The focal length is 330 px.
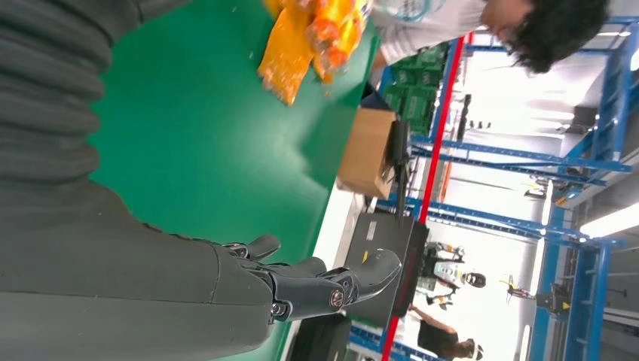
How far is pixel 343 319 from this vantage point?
0.929 metres

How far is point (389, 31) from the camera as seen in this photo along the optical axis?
1.000 metres

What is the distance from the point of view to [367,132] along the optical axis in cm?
89.0

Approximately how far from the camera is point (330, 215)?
0.880m

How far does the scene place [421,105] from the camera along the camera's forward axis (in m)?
2.629

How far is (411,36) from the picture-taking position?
0.984m
